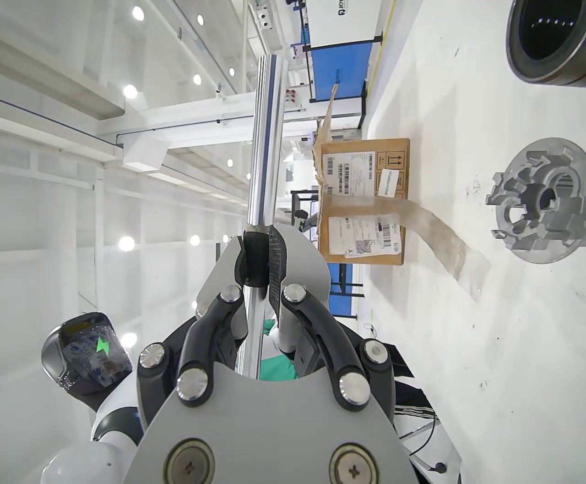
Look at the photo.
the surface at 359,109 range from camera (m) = 4.357
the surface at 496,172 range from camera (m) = 0.177
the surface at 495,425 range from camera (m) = 0.164
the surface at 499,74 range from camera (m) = 0.161
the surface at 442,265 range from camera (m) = 0.278
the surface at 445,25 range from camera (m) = 0.228
